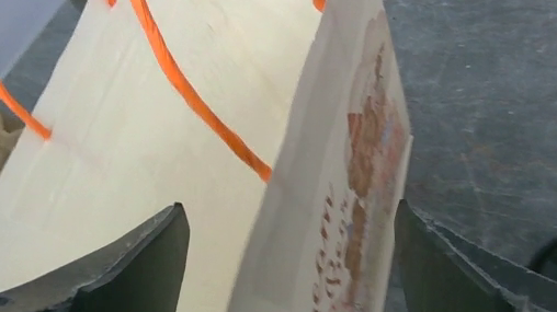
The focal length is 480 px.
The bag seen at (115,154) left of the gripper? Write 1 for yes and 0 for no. 1
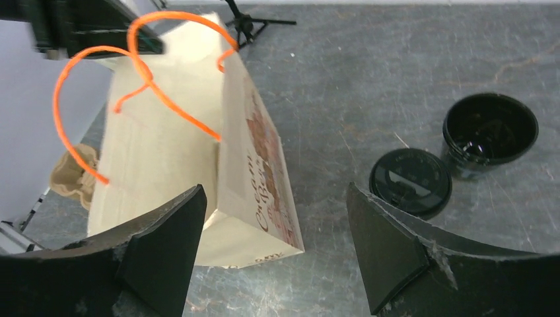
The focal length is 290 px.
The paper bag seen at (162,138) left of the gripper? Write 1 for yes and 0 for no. 1
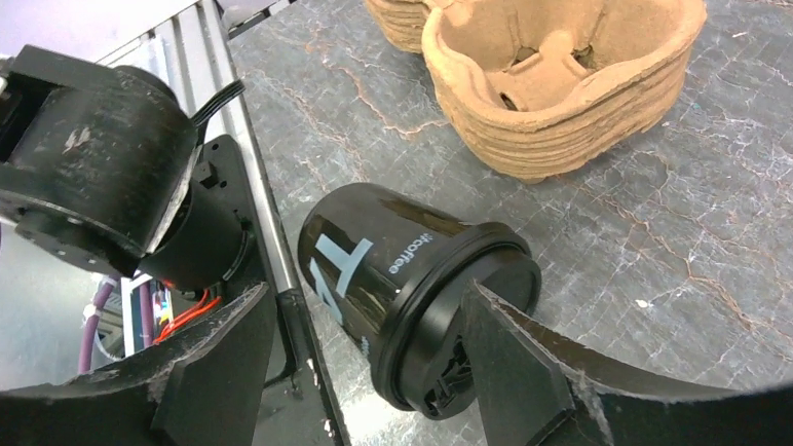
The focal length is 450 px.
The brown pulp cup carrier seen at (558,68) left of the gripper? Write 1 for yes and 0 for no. 0
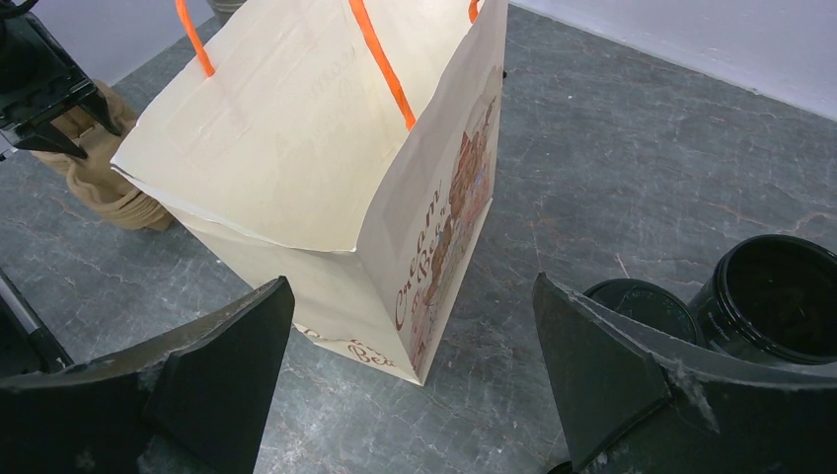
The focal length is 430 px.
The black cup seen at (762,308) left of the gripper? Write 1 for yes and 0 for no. 0
